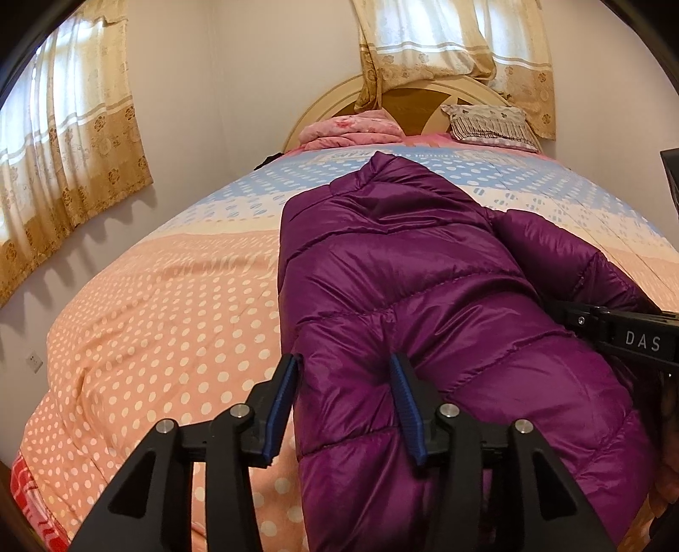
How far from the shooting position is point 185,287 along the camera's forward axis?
0.299 m

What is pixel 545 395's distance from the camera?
0.073 metres

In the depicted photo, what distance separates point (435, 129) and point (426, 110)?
15.0 centimetres

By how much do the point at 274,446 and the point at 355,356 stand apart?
0.056 m

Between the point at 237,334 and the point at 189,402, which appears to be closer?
the point at 189,402

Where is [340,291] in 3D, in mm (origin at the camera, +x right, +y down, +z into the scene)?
(-1, 0, 131)

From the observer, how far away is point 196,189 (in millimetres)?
1584

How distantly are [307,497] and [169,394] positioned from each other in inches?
6.46

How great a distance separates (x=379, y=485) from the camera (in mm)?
72

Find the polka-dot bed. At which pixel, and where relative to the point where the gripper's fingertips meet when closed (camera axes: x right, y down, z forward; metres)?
(140, 323), offset (-0.247, 0.004, 0.120)

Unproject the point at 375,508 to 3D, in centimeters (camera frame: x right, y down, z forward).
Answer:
(1.2, 7.3, 6.5)

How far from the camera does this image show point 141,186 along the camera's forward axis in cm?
109.3

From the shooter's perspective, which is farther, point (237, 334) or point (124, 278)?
point (124, 278)

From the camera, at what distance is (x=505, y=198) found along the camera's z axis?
0.432 m

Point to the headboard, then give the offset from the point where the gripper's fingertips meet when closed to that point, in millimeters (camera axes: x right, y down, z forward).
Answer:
(340, 100), offset (-10, -1385, 1352)

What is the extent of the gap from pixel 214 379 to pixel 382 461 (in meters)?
0.156

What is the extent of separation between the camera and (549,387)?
75 mm

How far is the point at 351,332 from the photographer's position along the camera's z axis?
118 millimetres

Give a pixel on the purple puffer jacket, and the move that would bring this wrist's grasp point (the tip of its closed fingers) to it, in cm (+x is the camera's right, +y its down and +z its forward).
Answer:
(408,289), offset (3.4, -3.6, -0.2)

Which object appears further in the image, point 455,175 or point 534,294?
point 455,175
